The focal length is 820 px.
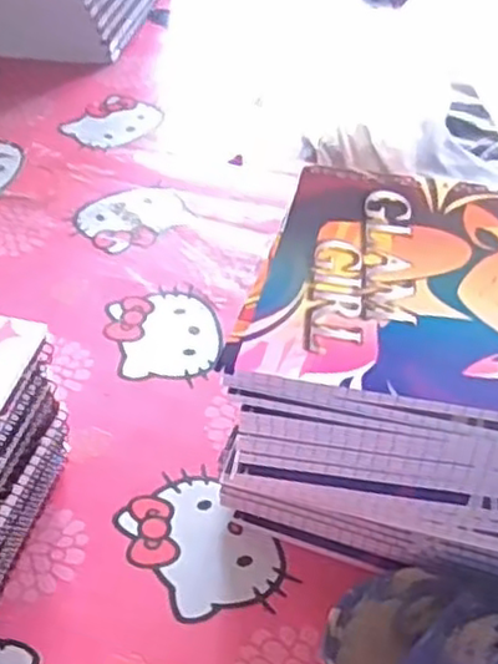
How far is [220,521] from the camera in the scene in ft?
1.401

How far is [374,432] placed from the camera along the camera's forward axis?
33.7cm

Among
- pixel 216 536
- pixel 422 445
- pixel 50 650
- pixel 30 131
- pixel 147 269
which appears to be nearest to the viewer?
pixel 422 445

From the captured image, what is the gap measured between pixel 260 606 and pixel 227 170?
1.262 feet

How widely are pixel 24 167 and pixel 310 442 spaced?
432 mm

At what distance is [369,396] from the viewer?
1.047ft

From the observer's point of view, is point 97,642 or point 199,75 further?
point 199,75

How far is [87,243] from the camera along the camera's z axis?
60.5cm

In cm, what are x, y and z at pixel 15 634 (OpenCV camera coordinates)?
(-11.3, 14.6, 38.0)

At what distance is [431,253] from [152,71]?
49.6 cm

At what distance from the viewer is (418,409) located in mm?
317

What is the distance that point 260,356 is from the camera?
33.1 centimetres

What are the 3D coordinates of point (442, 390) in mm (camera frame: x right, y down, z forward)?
(74, 23, 318)

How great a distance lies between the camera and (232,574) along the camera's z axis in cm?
40.4

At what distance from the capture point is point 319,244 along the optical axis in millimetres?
384

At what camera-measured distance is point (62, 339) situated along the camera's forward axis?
1.732 ft

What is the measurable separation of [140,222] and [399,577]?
0.345 m

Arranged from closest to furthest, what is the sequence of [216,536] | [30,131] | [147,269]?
[216,536], [147,269], [30,131]

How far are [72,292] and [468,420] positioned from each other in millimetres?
326

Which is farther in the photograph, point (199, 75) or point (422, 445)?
point (199, 75)

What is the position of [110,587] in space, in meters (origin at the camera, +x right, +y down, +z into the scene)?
(-0.070, 0.128, 0.399)

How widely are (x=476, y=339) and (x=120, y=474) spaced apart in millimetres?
214

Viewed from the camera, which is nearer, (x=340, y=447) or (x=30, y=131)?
(x=340, y=447)
